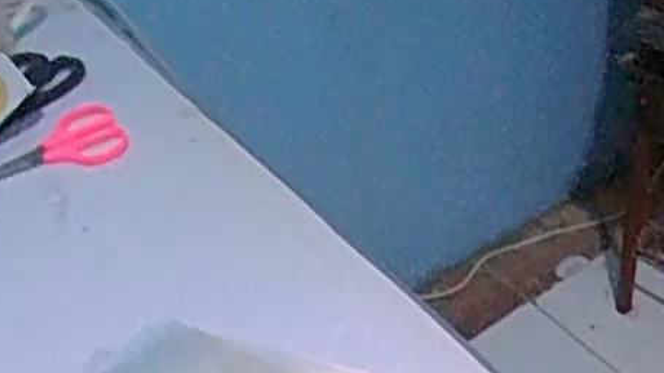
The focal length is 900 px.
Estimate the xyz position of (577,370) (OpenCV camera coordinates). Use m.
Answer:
(0.409, 0.308, 1.446)

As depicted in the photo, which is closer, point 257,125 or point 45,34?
point 45,34

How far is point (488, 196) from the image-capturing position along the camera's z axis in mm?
1536

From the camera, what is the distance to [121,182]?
0.701 meters

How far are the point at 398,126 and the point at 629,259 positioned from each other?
455mm

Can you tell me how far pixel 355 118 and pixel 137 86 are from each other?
76.2 centimetres

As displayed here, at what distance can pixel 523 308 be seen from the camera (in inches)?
59.04

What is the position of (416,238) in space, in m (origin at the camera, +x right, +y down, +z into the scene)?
(0.160, 0.099, 1.701)

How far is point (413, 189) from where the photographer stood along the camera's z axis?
63.26 inches

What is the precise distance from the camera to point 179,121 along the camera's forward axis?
0.739 m

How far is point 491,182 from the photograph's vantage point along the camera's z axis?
1.500m

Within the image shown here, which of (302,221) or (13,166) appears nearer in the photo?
(302,221)

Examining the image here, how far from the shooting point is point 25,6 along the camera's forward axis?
0.895 meters

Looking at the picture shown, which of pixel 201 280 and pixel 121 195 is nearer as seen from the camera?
pixel 201 280

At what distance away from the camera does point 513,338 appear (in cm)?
149.9

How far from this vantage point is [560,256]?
157.6 centimetres

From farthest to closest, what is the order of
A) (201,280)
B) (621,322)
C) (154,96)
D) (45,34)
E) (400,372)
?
(621,322) > (45,34) > (154,96) > (201,280) > (400,372)

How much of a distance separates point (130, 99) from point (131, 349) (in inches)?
10.35

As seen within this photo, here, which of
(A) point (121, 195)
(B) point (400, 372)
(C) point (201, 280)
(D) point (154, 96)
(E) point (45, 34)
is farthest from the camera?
(E) point (45, 34)

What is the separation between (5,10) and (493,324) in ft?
3.101

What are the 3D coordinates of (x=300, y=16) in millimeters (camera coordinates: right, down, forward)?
(-44, -252, 1389)

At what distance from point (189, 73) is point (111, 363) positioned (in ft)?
3.555

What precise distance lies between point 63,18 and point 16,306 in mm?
365
